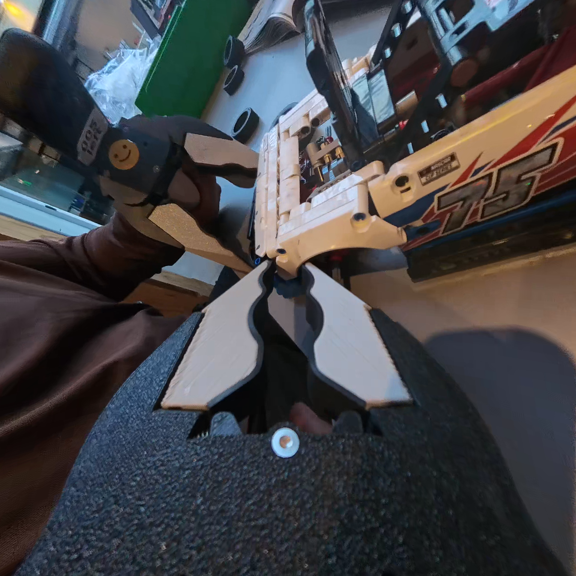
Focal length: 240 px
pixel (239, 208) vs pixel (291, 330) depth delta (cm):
11.0
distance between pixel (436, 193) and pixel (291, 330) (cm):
11.8
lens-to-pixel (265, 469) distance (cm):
4.7
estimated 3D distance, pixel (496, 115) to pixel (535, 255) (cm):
5.8
